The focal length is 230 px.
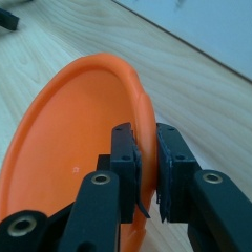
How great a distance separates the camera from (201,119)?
0.183 meters

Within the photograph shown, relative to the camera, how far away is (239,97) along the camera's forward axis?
18.8cm

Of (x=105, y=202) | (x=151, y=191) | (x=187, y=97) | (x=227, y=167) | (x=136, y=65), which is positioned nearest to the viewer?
(x=105, y=202)

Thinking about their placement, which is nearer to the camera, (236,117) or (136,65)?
(236,117)

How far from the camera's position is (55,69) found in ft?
0.864

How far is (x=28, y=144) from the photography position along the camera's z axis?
0.635 ft

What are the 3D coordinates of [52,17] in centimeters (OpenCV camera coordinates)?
(-11.0, -16.5, 34.3)

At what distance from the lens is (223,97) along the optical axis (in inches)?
7.49

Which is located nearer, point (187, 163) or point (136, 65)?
point (187, 163)

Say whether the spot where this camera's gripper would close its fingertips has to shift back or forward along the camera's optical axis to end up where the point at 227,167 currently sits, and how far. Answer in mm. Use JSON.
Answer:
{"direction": "forward", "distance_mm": 44}

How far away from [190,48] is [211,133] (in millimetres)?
104

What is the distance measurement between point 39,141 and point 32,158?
16 mm

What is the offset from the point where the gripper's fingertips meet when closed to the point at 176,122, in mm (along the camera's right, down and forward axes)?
(33, -9, 74)

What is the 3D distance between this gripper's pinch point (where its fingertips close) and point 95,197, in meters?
0.055

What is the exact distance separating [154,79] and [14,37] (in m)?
0.238

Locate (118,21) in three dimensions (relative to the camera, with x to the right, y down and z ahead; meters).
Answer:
(-0.010, -0.135, 0.294)

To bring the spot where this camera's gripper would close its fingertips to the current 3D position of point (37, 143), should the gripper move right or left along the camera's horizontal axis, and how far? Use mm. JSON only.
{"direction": "left", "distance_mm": 83}

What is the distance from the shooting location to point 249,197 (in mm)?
143

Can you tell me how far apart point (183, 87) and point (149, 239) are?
12.9 cm

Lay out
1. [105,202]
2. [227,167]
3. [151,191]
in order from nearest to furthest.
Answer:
[105,202] < [151,191] < [227,167]

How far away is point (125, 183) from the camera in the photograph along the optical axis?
77 millimetres

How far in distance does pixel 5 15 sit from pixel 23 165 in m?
0.249

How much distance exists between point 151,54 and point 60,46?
12.3 centimetres

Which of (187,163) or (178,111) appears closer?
(187,163)

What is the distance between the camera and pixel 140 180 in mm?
85

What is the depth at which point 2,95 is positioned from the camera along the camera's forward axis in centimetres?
25.6

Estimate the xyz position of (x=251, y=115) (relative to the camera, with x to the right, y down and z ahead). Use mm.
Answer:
(97, -8, 176)
